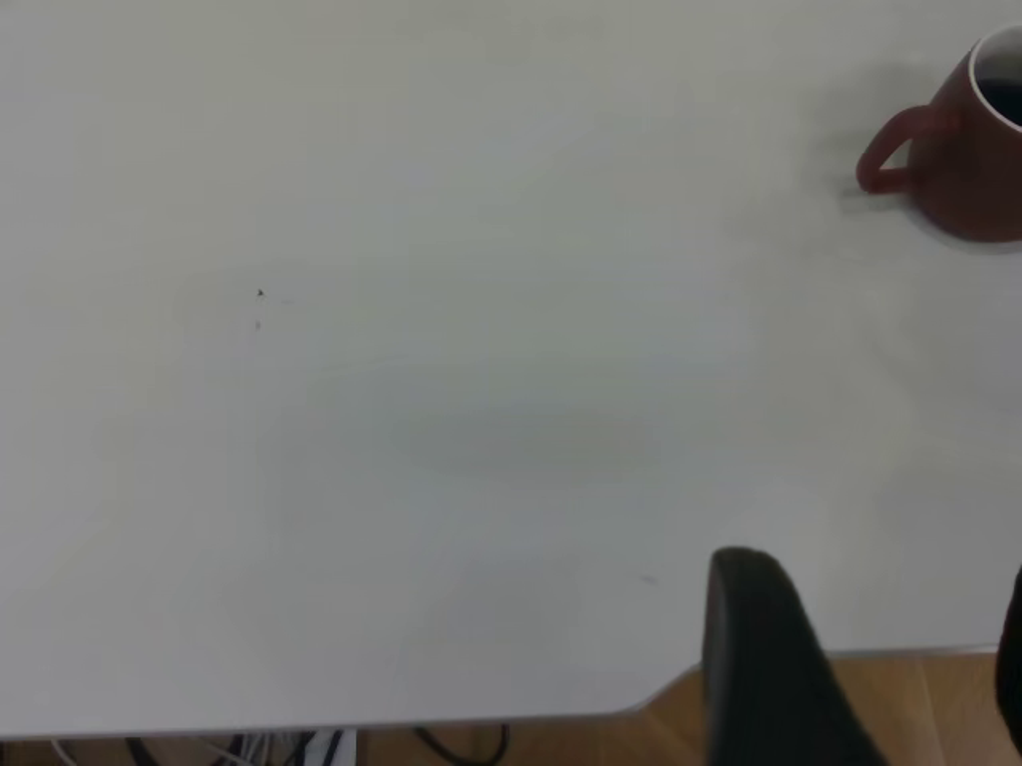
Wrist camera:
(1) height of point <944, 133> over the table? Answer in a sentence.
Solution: It's 6.5 centimetres up.
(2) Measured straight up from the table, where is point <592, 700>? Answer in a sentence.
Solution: It's 0.0 centimetres up.
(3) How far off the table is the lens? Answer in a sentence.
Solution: It's 46.4 centimetres up.
